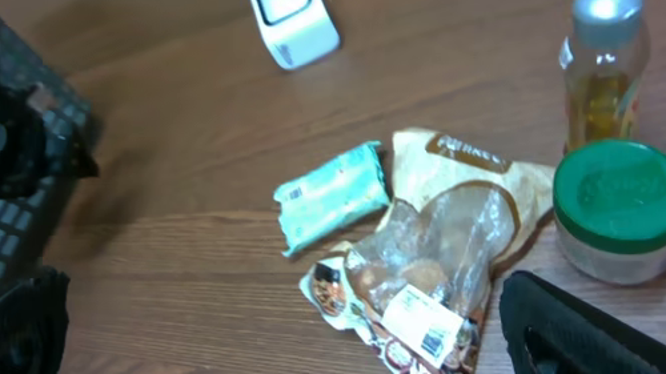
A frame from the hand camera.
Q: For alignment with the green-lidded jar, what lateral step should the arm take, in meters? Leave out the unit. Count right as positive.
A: +0.189
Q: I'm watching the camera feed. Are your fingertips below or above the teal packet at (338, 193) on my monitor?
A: below
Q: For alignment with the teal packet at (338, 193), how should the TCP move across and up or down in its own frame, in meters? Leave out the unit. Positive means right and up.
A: +0.040, -0.152
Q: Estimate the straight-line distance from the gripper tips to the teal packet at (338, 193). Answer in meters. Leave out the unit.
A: 0.319
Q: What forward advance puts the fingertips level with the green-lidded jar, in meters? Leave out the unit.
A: 0.141
